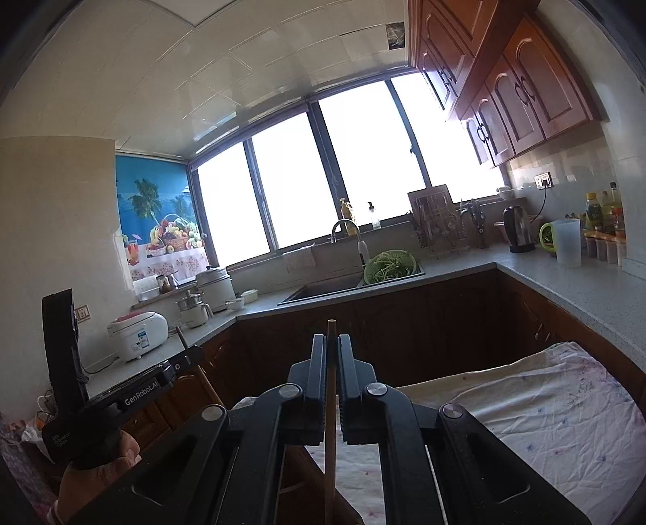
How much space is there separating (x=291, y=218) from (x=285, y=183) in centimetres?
30.6

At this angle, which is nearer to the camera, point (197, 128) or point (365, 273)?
point (365, 273)

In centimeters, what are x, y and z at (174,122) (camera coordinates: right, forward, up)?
(-116.4, 134.1, 117.3)

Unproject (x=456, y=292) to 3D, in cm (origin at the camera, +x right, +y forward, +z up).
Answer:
(58.4, 102.5, -6.9)

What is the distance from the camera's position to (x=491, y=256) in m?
1.04

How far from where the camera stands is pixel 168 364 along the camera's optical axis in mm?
145

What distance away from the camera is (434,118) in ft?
4.86

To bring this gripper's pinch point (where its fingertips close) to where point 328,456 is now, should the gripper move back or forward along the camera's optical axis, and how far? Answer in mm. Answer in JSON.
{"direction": "back", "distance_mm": 19}

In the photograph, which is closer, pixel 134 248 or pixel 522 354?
pixel 522 354

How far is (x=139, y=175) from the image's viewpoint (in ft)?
4.78

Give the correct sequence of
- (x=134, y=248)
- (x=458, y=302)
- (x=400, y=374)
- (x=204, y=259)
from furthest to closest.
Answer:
(x=204, y=259)
(x=134, y=248)
(x=400, y=374)
(x=458, y=302)

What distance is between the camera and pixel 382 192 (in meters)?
1.72

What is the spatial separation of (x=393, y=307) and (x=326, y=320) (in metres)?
0.34

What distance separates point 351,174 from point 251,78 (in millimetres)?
1040

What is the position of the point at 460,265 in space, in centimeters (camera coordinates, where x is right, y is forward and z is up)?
(63.4, 107.3, 5.5)

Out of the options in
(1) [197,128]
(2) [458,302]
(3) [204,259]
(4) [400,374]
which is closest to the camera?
(2) [458,302]

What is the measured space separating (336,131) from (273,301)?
54.21 inches

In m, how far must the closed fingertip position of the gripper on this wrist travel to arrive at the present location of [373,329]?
1.09

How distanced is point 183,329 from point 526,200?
2.42 metres

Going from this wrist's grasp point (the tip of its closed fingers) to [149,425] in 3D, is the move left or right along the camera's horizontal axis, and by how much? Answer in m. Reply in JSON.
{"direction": "left", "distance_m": 0.725}

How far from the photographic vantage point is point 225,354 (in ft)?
4.06

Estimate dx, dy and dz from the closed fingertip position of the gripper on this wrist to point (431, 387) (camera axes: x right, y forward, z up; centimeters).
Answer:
(19.0, 27.1, -16.8)

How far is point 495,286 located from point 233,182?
215.6cm

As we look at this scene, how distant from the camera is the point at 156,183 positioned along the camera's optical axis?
164.3 cm

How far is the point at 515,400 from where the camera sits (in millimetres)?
290

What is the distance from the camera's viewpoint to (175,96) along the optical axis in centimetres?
105.4

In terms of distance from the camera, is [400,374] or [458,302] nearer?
[458,302]
